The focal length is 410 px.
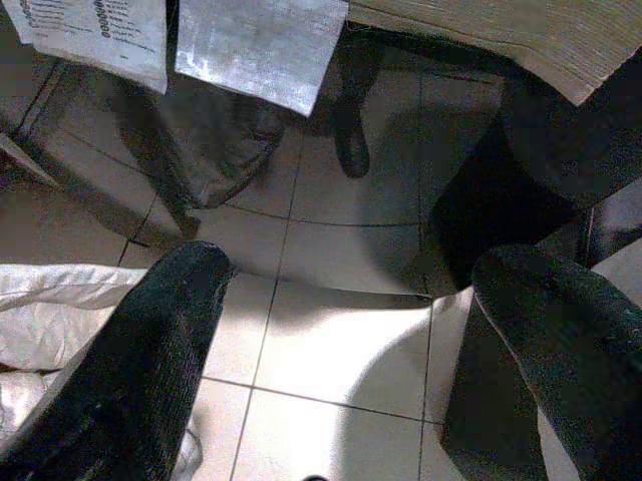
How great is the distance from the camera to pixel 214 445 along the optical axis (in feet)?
2.039

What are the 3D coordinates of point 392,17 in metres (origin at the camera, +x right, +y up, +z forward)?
(0.033, 0.097, 0.175)

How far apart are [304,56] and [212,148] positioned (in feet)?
0.472

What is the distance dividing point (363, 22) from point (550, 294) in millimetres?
153

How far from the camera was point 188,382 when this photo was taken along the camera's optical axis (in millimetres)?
75

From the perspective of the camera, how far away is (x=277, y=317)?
0.690 metres

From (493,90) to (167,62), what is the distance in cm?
17.4

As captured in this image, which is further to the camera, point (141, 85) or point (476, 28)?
point (141, 85)

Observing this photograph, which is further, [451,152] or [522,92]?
[451,152]

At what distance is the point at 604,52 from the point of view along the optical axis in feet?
0.564

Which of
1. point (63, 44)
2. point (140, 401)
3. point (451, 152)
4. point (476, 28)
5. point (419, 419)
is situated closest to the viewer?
point (140, 401)

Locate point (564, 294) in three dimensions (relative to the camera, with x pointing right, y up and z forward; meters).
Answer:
(0.045, -0.011, 0.072)

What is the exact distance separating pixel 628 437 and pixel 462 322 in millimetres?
686

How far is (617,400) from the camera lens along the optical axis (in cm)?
6.1

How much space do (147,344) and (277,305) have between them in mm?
645

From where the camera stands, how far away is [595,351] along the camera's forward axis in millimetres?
64

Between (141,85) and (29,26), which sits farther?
(141,85)

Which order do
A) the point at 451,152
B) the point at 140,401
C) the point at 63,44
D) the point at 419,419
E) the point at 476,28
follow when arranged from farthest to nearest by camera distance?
the point at 419,419 → the point at 451,152 → the point at 63,44 → the point at 476,28 → the point at 140,401

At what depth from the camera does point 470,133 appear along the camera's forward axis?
0.804 ft

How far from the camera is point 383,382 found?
2.180 ft

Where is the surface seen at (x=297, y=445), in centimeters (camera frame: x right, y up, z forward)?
(-3.3, -33.2, 62.7)

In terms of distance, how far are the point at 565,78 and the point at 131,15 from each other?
208mm

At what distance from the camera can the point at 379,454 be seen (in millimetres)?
629
